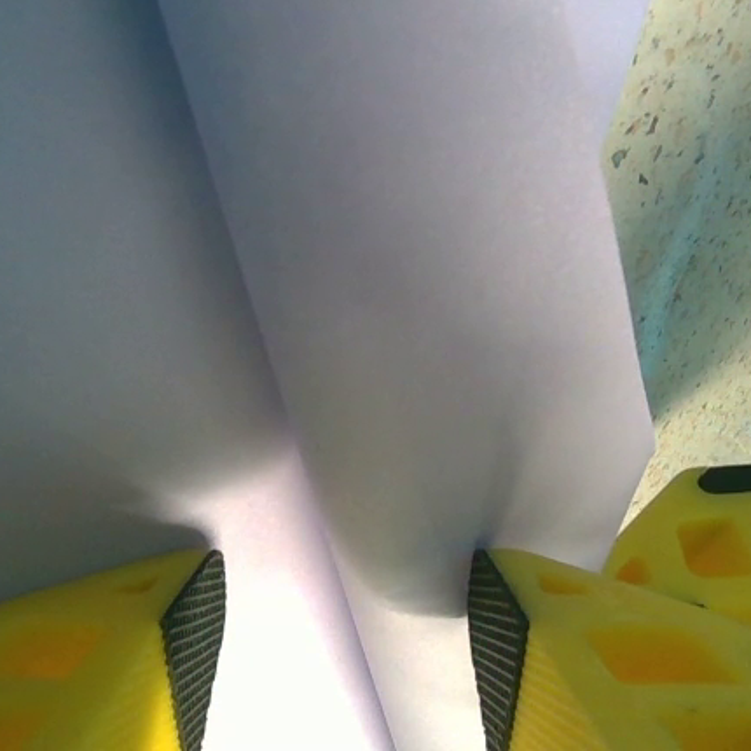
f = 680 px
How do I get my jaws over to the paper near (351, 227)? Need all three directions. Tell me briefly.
Roughly 1 mm to the right, 51 mm up and 3 mm back.
